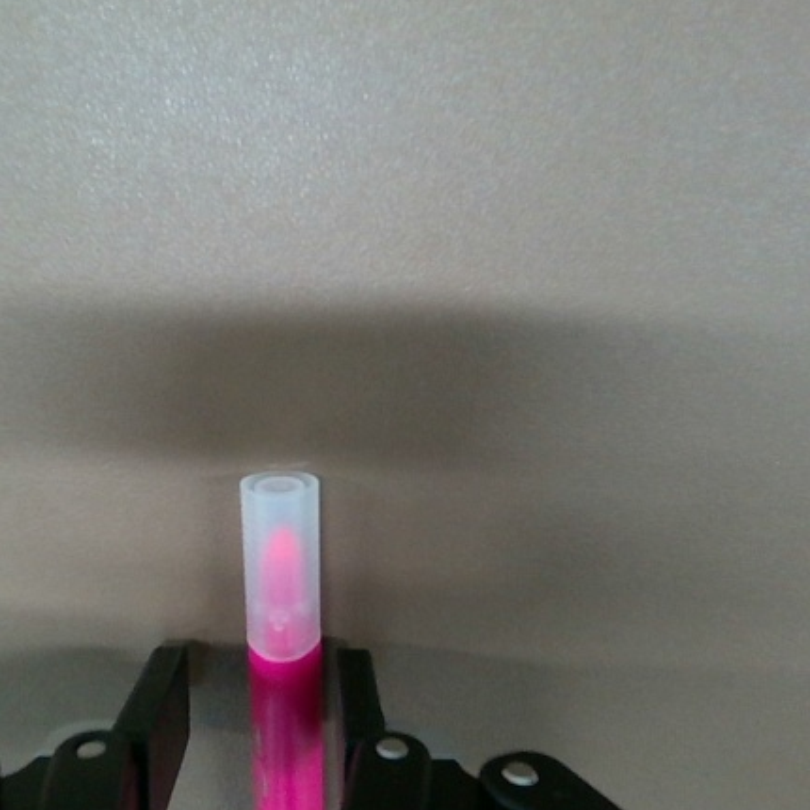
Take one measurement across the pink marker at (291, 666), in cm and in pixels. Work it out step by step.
True span ≈ 1.5 cm
Edges: (249, 667), (320, 666)
Apparent span = sqrt((320 - 249)^2 + (667 - 666)^2) = 71 px
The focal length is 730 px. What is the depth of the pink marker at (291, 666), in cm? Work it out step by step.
Depth = focal length * true span / apparent span = 730 * 1.5 / 71 = 15.4 cm
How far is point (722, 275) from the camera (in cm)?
14.0
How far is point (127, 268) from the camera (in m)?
0.14
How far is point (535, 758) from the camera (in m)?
0.11
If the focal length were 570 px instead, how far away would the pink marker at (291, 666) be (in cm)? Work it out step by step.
Depth = focal length * true span / apparent span = 570 * 1.5 / 71 = 12.0 cm
